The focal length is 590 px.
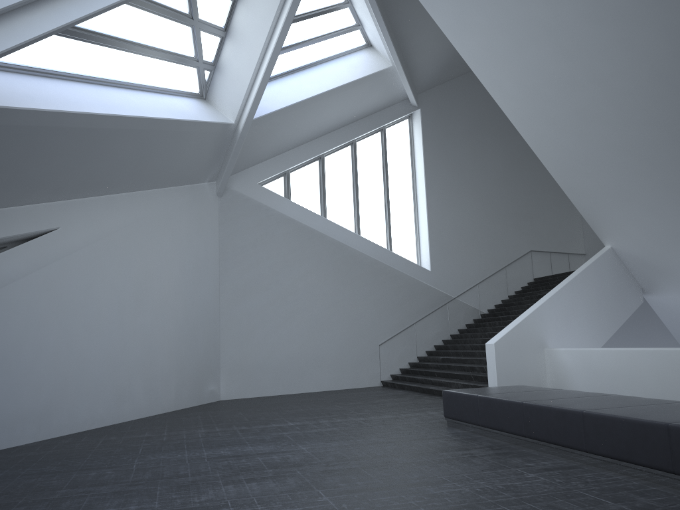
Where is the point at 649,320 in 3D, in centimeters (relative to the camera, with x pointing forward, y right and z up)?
(2152, 1130, -239)

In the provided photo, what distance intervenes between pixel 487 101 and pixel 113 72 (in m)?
15.6

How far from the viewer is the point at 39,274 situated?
9940 millimetres

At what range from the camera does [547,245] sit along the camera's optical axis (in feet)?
77.6

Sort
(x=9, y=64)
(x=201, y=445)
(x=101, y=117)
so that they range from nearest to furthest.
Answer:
(x=201, y=445) < (x=9, y=64) < (x=101, y=117)

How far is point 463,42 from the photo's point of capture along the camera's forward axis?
12.6 metres

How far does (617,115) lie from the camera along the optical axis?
1116cm

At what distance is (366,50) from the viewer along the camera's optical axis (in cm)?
1832

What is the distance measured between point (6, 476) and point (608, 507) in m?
6.50

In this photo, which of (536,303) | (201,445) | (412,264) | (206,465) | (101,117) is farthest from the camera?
(412,264)

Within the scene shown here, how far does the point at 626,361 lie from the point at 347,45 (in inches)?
468

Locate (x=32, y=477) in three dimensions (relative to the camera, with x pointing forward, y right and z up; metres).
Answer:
(6.84, -3.58, -2.58)

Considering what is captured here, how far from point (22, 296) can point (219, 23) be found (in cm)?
739

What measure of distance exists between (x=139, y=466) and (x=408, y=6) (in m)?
13.8

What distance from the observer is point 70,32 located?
31.8 feet

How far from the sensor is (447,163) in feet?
70.2

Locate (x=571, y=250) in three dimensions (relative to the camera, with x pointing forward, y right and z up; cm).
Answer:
(2442, 959, 18)

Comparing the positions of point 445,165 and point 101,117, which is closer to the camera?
point 101,117

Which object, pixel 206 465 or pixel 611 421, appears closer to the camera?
pixel 611 421

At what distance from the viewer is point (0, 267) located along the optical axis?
927 cm

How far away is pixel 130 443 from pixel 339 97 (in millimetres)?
11833

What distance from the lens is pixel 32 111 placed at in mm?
8712

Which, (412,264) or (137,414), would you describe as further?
(412,264)
